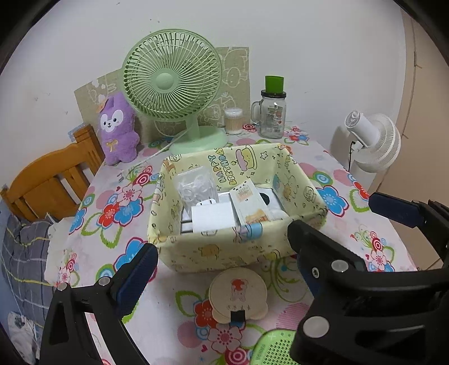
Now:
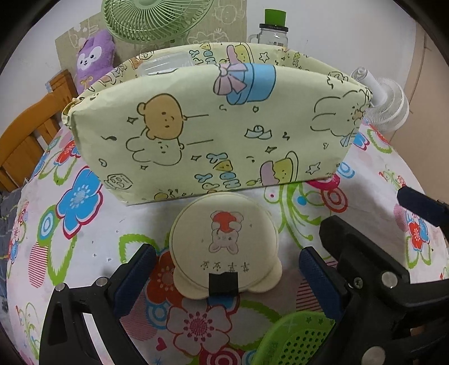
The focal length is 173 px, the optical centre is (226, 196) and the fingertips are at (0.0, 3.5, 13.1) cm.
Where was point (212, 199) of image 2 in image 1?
[230, 272]
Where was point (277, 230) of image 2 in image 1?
[267, 288]
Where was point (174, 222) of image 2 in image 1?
[210, 285]
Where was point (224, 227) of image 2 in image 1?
[238, 287]
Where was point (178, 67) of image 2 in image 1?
[202, 174]
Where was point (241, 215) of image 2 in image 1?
[246, 280]
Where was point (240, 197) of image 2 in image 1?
[246, 270]
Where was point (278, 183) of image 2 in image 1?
[269, 260]
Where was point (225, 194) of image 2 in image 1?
[237, 269]
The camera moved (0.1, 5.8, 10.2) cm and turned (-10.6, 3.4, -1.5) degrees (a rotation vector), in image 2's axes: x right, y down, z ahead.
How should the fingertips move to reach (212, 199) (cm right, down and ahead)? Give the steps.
In image 1: (230, 272)
Lens distortion: too large to triangulate
Depth ~ 12.9 cm
Right of the camera = (x - centre x) * depth / focal length = (212 - 226) * 12.9 / 173 = -1.0 cm
Down from the camera = (y - centre y) * depth / focal length = (199 - 196) * 12.9 / 173 = 0.2 cm
Offset = (right, down, depth) - fingertips = (-1.0, 0.2, 12.9) - (0.0, 3.5, 13.1) = (-1.0, -3.3, -0.2) cm
Between the fingers? no
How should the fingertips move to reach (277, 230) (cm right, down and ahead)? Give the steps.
In image 1: (267, 288)
Lens distortion: too large to triangulate
Depth ~ 12.2 cm
Right of the camera ~ 3.8 cm
Down from the camera ~ 2.5 cm
Offset = (right, down, depth) - fingertips = (3.8, 2.5, 12.2) - (0.0, 3.5, 13.1) = (3.8, -1.0, -0.9) cm
Between the fingers? maybe
